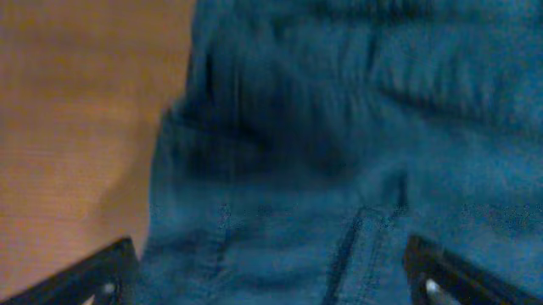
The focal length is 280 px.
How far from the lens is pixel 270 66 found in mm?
183

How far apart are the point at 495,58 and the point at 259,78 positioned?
157 mm

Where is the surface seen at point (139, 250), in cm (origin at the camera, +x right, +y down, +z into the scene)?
(-8.8, 6.5, 18.2)

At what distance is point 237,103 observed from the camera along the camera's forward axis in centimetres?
18.2

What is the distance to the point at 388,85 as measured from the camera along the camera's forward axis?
0.185 m

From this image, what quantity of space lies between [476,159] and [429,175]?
0.033 meters

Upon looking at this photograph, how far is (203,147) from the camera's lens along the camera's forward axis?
182 millimetres

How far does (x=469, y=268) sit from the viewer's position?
0.068 m

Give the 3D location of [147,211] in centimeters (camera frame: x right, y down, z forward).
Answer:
(-8.3, 3.9, 18.3)

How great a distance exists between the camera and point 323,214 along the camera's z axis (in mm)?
185

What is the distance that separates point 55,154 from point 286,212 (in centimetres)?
16.2

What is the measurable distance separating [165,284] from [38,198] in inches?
4.11

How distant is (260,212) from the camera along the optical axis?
0.185 m

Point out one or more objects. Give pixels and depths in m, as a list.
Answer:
- cloth [340,152]: 0.186 m

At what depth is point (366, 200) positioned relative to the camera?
186mm
